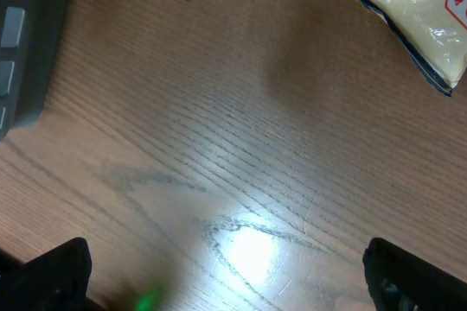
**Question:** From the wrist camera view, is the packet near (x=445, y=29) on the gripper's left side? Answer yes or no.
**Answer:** No

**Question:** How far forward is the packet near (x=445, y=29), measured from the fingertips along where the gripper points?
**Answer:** Around 7.4cm

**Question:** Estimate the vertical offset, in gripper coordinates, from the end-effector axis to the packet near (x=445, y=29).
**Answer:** Up 6.8cm

